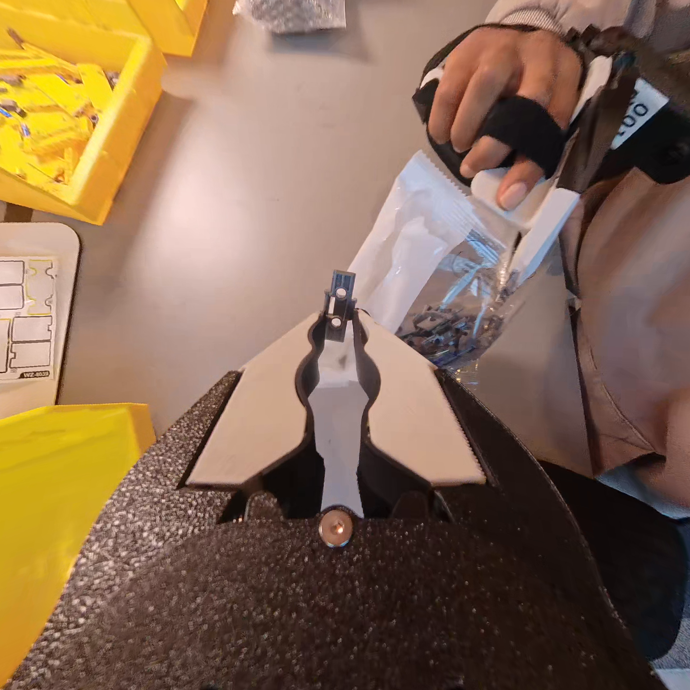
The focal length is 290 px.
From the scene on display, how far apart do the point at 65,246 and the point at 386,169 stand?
1.181 ft

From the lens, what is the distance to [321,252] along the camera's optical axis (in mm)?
315

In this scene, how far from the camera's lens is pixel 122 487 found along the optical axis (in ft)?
0.204

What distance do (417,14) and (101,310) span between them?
1.701ft

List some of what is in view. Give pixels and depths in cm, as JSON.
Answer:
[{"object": "small grey metal bracket", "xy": [340, 304], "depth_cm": 15.0}, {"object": "grey table", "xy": [231, 179], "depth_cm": 32.9}, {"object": "white sticker sheet", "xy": [26, 309], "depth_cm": 29.1}]

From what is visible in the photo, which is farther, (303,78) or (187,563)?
(303,78)

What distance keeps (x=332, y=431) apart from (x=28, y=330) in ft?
1.047

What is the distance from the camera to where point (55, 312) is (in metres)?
0.295

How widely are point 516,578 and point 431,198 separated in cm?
17.1

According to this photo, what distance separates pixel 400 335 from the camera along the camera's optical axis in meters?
0.187

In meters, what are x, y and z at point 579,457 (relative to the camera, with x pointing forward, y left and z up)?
(0.278, -0.225, -0.108)

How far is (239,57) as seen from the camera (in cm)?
35.5

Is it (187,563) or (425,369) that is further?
(425,369)

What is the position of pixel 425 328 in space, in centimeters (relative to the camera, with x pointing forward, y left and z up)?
(18.3, -5.1, 1.1)

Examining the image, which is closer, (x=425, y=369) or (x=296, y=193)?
(x=425, y=369)

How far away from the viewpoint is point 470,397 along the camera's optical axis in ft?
0.283

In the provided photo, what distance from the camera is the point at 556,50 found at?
0.169 metres

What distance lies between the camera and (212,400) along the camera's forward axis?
84 millimetres
